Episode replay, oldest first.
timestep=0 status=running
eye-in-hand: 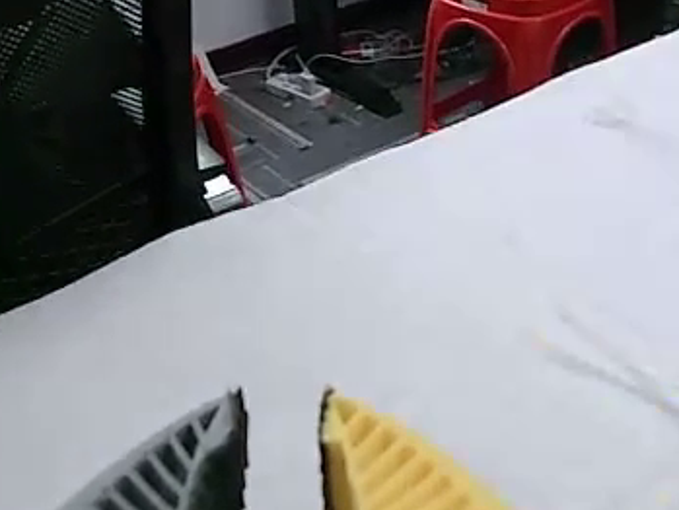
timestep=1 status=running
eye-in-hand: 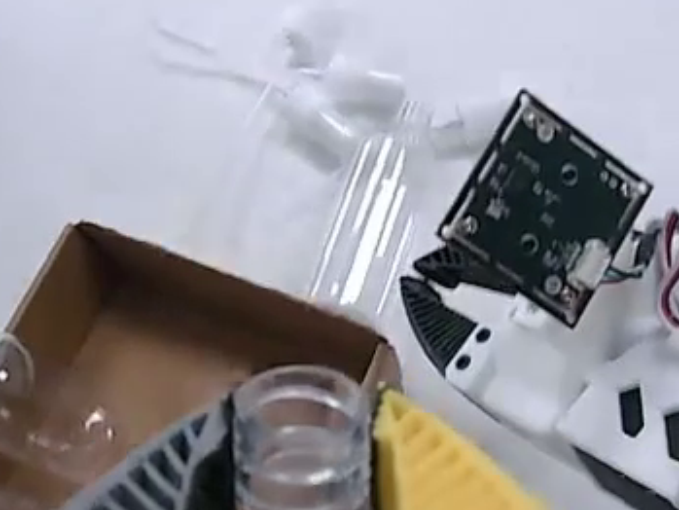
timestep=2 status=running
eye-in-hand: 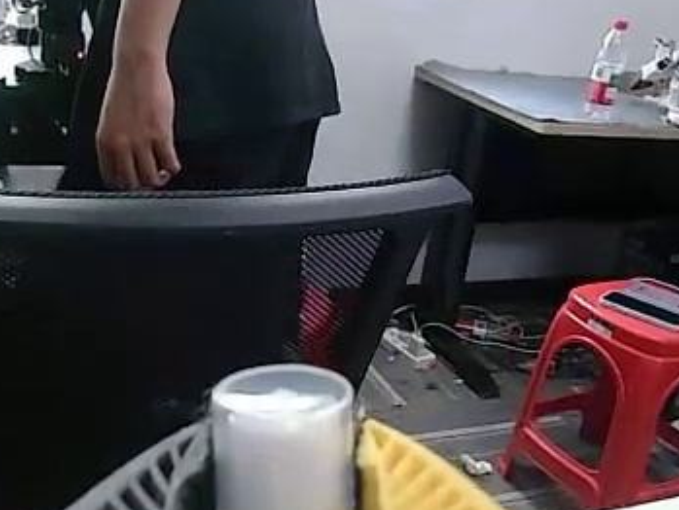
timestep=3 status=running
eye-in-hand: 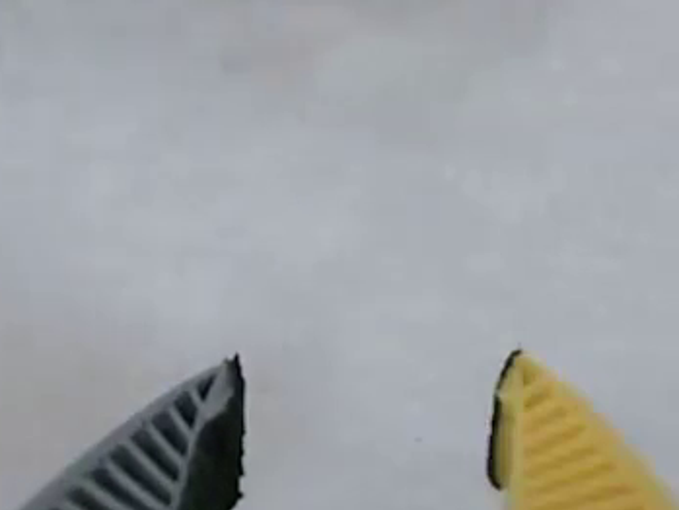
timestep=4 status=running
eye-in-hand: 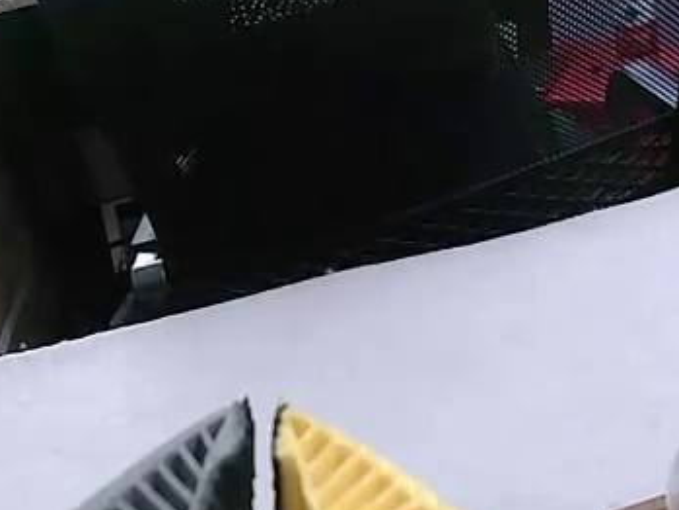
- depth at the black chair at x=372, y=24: 529 millimetres
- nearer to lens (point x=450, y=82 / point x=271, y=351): point x=271, y=351
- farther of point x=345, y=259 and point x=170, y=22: point x=345, y=259
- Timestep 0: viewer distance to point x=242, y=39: 2181 millimetres
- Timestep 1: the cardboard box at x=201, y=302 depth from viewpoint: 402 millimetres
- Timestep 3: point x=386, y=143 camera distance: 186 millimetres
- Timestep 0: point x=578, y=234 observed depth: 401 millimetres
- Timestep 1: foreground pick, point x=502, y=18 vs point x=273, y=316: point x=273, y=316
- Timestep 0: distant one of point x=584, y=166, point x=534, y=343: point x=584, y=166
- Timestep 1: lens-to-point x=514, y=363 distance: 260 millimetres
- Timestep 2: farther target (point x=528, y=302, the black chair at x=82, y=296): point x=528, y=302
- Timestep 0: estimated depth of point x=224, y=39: 2159 millimetres
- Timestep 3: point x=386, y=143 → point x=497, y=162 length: 23 millimetres
